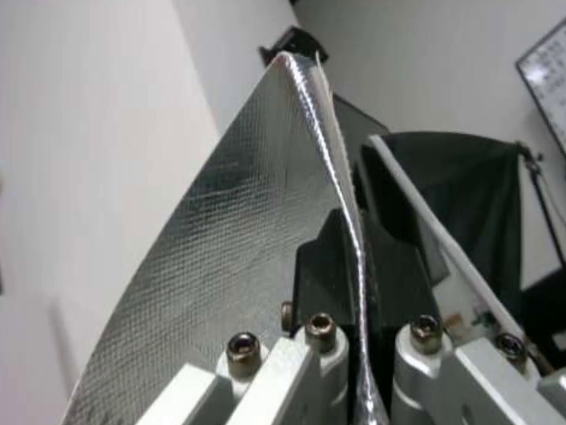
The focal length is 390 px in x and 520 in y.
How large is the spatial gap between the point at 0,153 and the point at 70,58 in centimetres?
56.4

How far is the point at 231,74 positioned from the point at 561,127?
185.9 cm

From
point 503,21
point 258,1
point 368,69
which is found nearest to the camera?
point 258,1

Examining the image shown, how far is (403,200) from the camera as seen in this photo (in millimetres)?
1294

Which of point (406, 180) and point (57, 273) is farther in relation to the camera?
point (57, 273)

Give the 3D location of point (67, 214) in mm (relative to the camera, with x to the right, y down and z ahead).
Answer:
(-767, 6, 1468)

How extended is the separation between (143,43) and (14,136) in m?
0.790

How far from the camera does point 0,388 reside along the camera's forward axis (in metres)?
1.268

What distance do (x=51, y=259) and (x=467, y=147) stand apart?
1.533m

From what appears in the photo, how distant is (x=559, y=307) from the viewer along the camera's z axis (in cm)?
222.4

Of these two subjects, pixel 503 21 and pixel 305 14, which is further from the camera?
pixel 305 14

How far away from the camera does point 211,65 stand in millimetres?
1205

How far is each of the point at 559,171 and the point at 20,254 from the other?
9.353 ft

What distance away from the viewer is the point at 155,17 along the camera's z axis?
1.212m

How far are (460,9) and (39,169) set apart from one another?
257.6cm

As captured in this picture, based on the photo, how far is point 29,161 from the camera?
1604mm

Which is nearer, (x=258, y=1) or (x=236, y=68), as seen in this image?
(x=236, y=68)

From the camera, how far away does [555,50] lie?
6.654ft

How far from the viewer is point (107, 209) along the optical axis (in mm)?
1344

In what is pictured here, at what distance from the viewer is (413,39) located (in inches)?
110.59

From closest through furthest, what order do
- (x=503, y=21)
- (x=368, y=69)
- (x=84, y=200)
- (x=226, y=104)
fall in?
(x=226, y=104) < (x=84, y=200) < (x=503, y=21) < (x=368, y=69)

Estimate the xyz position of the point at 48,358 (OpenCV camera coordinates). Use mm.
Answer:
(-804, 378, 1411)

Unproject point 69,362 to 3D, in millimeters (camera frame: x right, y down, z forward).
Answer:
(-760, 405, 1460)
